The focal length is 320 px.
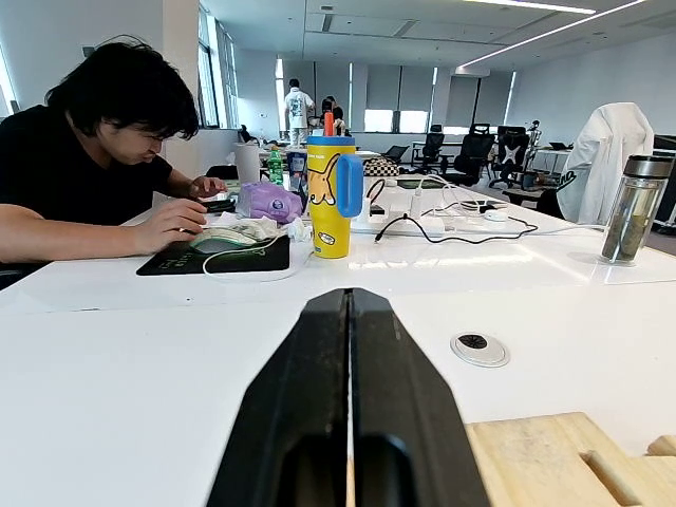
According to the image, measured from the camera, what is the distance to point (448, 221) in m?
0.85

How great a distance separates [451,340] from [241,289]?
0.30m

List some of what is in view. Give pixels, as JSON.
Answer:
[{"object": "power strip", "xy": [426, 224]}]

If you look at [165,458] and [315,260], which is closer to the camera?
[165,458]

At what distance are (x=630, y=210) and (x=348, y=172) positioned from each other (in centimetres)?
50.0

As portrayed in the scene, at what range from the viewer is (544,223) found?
846 millimetres

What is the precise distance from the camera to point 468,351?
1.108ft

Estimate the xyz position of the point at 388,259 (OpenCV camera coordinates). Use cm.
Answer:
(8.1, -3.3, 60.0)

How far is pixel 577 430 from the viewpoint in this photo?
0.721 feet

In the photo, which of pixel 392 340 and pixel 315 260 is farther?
pixel 315 260

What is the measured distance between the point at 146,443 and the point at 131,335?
0.547ft

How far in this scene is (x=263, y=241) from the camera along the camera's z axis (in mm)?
671

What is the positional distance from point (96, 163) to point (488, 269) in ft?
3.00

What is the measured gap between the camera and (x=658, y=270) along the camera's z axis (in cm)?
55.3

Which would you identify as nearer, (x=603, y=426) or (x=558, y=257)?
(x=603, y=426)

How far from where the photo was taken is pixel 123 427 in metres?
0.25

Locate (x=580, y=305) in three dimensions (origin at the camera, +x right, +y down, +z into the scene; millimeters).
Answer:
(320, 39, 437)

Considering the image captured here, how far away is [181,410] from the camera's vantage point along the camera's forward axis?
263 millimetres
